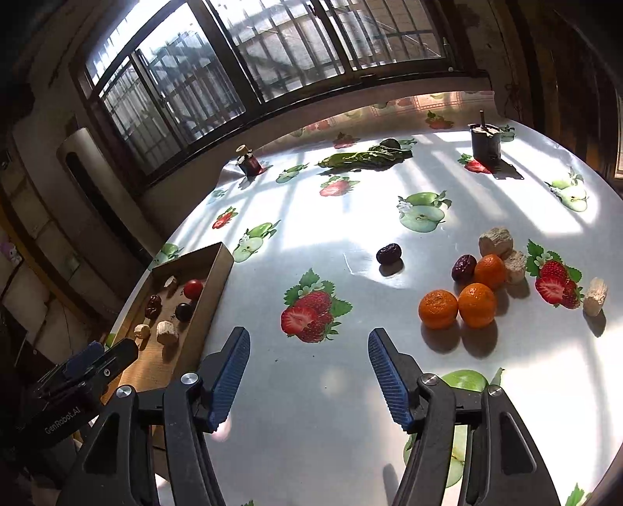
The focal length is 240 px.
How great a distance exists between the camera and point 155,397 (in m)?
0.07

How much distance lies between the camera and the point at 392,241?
25.9 cm

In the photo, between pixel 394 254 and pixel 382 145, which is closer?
pixel 394 254

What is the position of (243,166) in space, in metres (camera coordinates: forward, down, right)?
(0.648, -0.303, -0.191)

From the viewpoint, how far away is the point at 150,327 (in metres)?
0.33

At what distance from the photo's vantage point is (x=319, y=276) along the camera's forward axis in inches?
10.44

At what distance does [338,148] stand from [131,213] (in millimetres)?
1803

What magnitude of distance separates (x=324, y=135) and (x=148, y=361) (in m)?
0.67

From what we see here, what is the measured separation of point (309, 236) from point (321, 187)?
0.14 m

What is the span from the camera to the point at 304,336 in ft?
0.72

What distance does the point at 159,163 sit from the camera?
1.61m

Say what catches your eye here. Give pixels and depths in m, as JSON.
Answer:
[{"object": "table", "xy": [312, 389], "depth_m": 0.178}, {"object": "small dark jar", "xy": [249, 164], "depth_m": 0.642}, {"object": "dark metal block", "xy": [486, 144], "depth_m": 0.270}, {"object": "dark date", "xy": [388, 253], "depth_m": 0.229}, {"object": "green leafy vegetable", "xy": [366, 158], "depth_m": 0.410}, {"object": "red date", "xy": [463, 267], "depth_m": 0.178}]

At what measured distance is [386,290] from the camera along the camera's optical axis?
218 millimetres

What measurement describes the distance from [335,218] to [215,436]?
30.4 centimetres

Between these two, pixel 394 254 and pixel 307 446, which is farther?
pixel 394 254

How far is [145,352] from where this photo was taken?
0.945 ft

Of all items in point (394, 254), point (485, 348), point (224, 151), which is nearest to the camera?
point (485, 348)

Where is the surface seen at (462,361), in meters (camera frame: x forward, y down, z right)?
(0.143, 0.070, 0.117)
